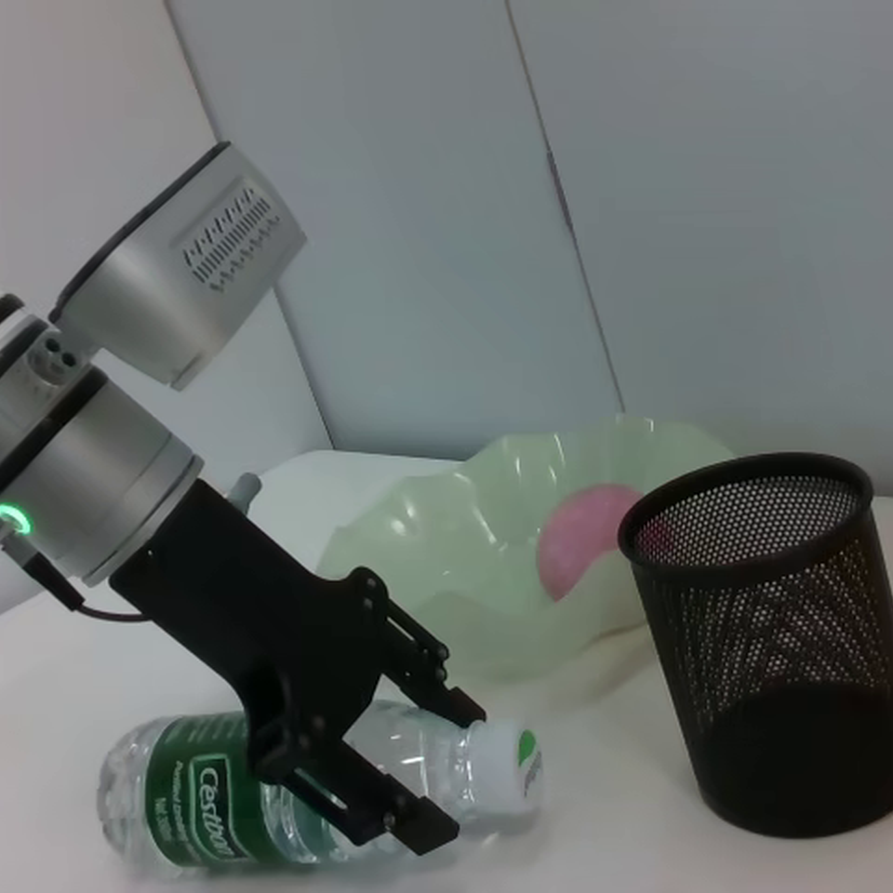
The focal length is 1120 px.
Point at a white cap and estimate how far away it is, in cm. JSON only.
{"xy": [505, 752], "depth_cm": 41.1}
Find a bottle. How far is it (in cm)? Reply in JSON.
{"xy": [183, 808], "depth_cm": 43.3}
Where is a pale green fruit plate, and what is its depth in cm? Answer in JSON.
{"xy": [451, 538], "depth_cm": 64.7}
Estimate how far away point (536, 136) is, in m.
0.66
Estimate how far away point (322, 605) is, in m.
0.37
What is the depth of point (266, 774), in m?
0.35
